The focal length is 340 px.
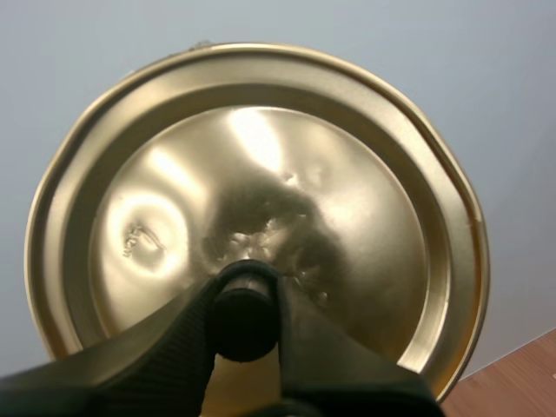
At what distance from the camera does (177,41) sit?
0.988 ft

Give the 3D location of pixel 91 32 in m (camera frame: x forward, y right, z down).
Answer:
(0.286, -0.165, -0.150)

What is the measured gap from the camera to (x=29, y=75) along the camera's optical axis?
0.948 ft

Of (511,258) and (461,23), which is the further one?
(511,258)

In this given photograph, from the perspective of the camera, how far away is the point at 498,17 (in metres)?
0.348

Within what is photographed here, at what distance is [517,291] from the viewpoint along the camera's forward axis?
0.518m

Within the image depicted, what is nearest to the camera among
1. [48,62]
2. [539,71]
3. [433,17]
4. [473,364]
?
[48,62]

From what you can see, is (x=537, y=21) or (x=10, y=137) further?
(x=537, y=21)

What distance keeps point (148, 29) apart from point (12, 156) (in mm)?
172

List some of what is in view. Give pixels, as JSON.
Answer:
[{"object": "lid", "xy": [261, 166]}]

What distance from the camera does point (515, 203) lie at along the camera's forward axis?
449 millimetres

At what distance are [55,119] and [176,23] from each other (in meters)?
0.141

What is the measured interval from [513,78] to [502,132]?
61mm

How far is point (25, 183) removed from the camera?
31.8 cm

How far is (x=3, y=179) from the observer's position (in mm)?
314

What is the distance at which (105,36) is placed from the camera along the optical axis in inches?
11.38

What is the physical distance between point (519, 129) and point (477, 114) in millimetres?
69

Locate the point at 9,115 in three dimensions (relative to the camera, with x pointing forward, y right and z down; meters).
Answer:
(0.296, -0.244, -0.081)
